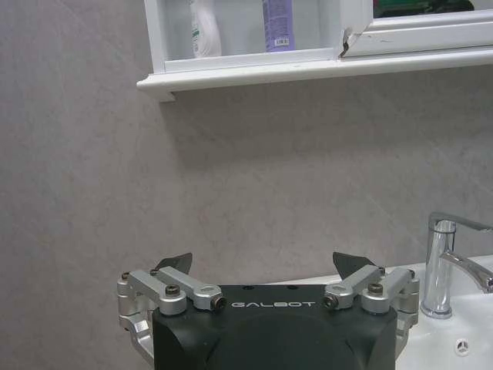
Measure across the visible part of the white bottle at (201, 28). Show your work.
True size: about 3.8 cm
Edges: (191, 29), (217, 27)
Size in pixels = sqrt((217 - 191)^2 + (29 - 27)^2) = 26 px
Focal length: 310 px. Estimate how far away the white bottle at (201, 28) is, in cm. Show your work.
Depth = focal length * true size / size in pixels = 310 * 3.8 / 26 = 45.3 cm
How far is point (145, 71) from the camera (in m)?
0.541
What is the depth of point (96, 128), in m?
0.548
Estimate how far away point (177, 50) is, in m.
0.531
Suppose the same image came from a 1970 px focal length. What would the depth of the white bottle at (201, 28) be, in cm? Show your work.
Depth = focal length * true size / size in pixels = 1970 * 3.8 / 26 = 287.9 cm
